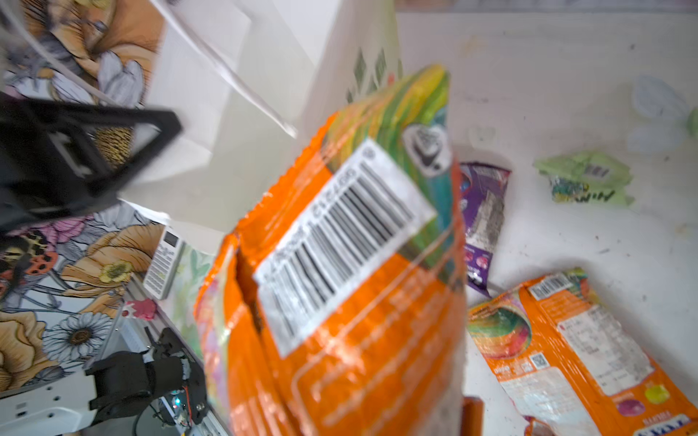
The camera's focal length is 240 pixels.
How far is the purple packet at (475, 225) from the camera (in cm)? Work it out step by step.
True span ≈ 13.1 cm
Edge pixels: (468, 280), (485, 164)
Apparent span = √((485 − 468)² + (280 − 164)²) = 117 px
Depth = focal length × true span / apparent span = 240 × 13.1 / 117 = 26.9 cm
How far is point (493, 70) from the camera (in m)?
0.337
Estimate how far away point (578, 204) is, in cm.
27.1
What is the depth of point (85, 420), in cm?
32.0
